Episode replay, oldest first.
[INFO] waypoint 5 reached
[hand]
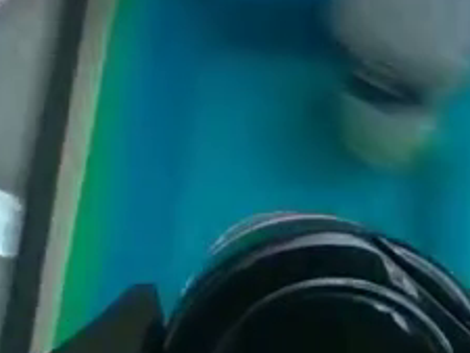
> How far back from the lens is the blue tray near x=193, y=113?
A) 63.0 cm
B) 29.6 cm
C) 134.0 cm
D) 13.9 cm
B)
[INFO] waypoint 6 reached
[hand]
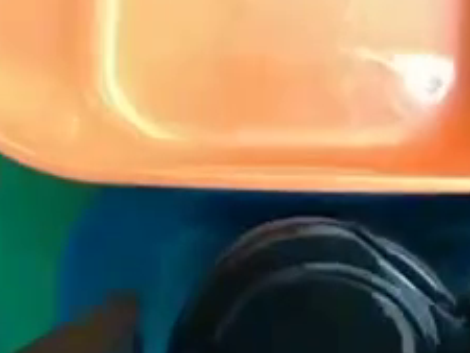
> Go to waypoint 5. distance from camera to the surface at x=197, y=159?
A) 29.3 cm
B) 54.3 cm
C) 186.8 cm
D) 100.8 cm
A)
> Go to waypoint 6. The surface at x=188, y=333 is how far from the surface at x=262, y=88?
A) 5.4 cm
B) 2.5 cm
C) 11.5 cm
C)
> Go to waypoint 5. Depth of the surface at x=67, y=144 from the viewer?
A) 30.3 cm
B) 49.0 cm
A)
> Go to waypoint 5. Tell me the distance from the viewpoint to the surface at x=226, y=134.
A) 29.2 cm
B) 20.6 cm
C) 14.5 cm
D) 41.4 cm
A)
